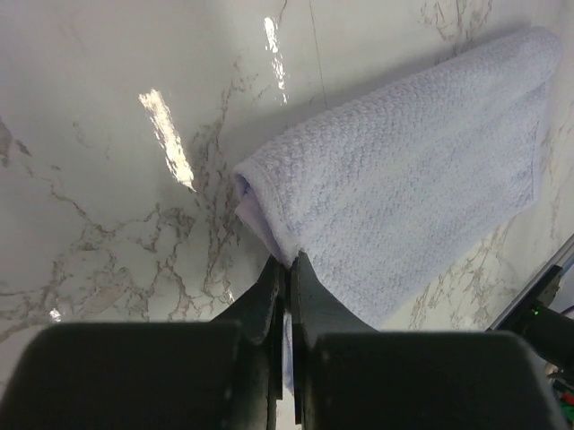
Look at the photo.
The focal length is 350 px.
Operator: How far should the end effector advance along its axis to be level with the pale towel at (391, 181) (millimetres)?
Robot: Estimated 44 mm.
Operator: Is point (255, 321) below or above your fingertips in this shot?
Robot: In the shot, point (255, 321) is below the fingertips.
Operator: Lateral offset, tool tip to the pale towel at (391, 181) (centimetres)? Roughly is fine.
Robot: Looks like 5 cm right.
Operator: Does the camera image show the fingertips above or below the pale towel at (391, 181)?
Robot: In the camera image, the fingertips are below the pale towel at (391, 181).
